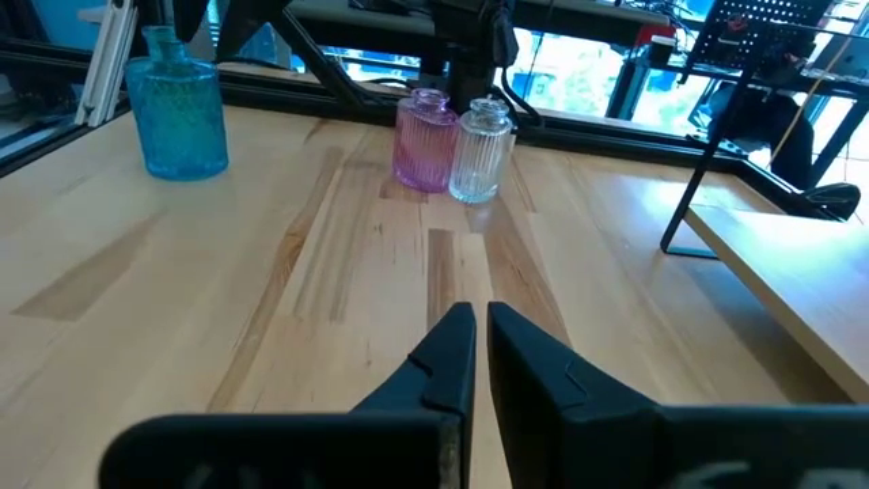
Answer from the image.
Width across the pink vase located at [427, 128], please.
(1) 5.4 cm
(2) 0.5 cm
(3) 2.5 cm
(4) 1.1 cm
(1) 5.4 cm
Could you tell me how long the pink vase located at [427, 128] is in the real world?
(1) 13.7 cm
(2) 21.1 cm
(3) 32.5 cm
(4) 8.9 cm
(4) 8.9 cm
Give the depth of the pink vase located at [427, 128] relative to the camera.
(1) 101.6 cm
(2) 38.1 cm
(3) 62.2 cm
(2) 38.1 cm
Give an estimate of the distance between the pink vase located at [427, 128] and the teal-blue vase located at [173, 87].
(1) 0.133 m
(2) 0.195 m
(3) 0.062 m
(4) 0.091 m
(2) 0.195 m
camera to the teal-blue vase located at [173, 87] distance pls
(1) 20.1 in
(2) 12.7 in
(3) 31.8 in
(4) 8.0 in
(2) 12.7 in
